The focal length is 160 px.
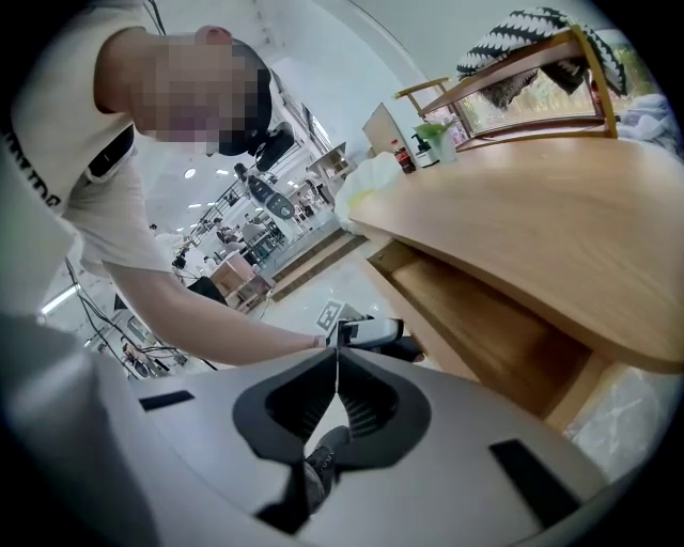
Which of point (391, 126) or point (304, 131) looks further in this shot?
point (304, 131)

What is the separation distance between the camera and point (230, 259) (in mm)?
1867

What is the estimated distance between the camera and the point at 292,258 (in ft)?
6.786

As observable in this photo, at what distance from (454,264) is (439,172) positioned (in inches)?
15.87

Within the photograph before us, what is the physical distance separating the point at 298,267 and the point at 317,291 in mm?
633

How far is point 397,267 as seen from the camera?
1.108ft

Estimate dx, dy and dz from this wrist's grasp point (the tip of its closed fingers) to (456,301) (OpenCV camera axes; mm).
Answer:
(175, -5, 94)

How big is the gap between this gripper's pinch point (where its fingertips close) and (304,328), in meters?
1.120

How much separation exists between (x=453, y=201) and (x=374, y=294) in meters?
0.805

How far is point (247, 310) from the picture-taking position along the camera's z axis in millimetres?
2199

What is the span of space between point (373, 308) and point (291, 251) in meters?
1.717

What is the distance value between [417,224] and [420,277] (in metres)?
0.101

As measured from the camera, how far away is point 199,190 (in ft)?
15.818

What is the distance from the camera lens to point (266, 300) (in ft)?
6.604

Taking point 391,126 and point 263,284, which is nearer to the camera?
point 391,126

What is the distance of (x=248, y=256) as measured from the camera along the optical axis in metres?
3.419

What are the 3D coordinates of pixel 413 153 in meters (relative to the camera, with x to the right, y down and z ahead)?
(0.600, -0.957, 1.099)

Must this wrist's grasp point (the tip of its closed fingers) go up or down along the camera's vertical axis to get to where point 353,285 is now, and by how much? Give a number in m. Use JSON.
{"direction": "down", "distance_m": 0.072}

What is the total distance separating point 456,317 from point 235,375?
240 millimetres

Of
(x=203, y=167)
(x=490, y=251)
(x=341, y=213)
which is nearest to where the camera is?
(x=490, y=251)

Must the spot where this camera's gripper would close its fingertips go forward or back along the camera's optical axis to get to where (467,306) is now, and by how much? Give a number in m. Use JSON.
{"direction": "forward", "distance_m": 0.078}

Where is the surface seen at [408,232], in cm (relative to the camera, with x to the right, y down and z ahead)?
(10.6, -5.7, 23.5)

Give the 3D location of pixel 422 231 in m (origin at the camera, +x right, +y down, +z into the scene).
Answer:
(0.118, -0.054, 0.213)

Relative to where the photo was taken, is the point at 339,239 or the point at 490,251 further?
the point at 339,239

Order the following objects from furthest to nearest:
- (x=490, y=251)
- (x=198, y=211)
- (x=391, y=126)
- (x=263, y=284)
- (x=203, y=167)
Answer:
(x=198, y=211) → (x=203, y=167) → (x=263, y=284) → (x=391, y=126) → (x=490, y=251)

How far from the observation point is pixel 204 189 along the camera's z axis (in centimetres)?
500.8

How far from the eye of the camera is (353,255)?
1526mm
